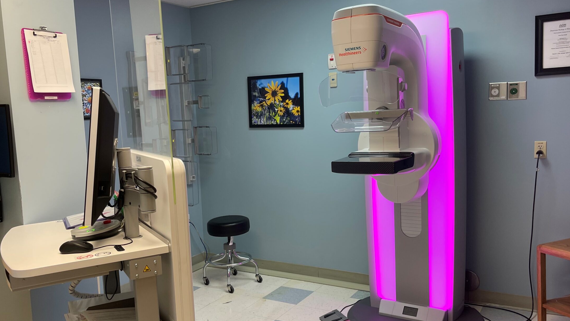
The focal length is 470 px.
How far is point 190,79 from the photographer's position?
436cm

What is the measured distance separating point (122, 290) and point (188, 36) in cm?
263

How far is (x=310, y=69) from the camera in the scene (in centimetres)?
392

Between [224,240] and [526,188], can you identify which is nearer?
[526,188]

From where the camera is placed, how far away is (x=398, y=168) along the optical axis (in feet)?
7.52

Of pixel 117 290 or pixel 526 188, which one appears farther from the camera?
pixel 526 188

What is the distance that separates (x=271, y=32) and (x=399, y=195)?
77.5 inches

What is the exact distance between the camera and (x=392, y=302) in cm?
318

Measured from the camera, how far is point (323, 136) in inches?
154

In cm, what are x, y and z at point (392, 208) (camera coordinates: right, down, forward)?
(72, 32, 313)

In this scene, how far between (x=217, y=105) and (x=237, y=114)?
0.79 feet

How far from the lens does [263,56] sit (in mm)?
4156

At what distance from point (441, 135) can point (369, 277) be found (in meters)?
1.32

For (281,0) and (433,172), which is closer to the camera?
(433,172)

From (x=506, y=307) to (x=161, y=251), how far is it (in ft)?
8.69

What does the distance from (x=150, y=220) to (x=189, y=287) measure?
423 millimetres

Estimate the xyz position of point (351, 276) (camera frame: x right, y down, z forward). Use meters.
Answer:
(0.55, 0.96, 3.90)

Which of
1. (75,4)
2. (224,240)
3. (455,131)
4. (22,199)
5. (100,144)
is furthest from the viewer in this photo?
(224,240)

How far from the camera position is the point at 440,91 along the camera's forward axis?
2.92 meters

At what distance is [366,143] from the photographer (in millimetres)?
2855

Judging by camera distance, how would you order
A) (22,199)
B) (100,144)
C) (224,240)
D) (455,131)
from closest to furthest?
(100,144), (22,199), (455,131), (224,240)

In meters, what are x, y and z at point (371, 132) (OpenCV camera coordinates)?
(0.50, -0.16, 2.71)

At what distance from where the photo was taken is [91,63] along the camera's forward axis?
357 centimetres
